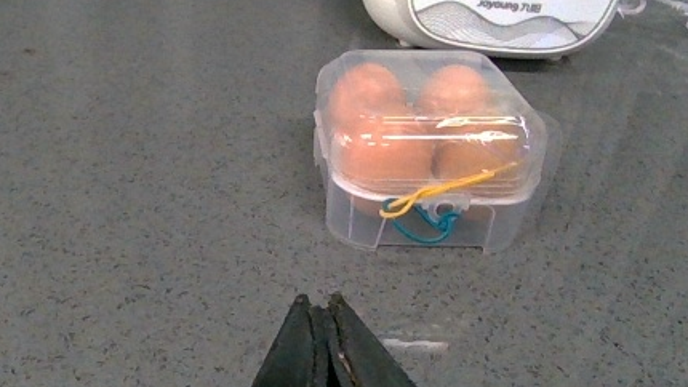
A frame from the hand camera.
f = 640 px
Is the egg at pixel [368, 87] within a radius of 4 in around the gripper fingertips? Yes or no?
No

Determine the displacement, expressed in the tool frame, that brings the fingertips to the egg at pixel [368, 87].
1.9 in right / 1.9 in down / 8.7 in forward

